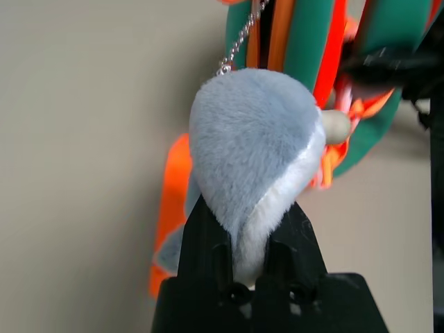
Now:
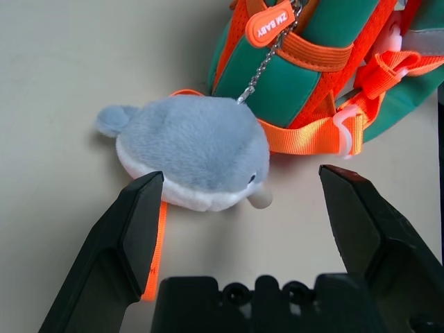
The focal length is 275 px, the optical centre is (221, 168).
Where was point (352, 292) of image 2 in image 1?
on the gripper
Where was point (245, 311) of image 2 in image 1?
on the gripper
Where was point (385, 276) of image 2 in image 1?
on the gripper
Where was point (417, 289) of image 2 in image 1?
on the gripper
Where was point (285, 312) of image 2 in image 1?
on the gripper
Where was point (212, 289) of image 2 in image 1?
on the gripper
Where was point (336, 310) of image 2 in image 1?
on the gripper
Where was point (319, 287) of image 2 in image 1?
on the gripper
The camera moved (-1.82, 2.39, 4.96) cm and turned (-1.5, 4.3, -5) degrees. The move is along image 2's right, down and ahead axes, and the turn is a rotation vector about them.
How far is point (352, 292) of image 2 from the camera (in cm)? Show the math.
In image 1: it moves with the camera, so can't triangulate
Estimated depth ≈ 6.5 cm
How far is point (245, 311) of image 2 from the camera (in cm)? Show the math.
In image 1: it moves with the camera, so can't triangulate
Estimated depth ≈ 6.2 cm
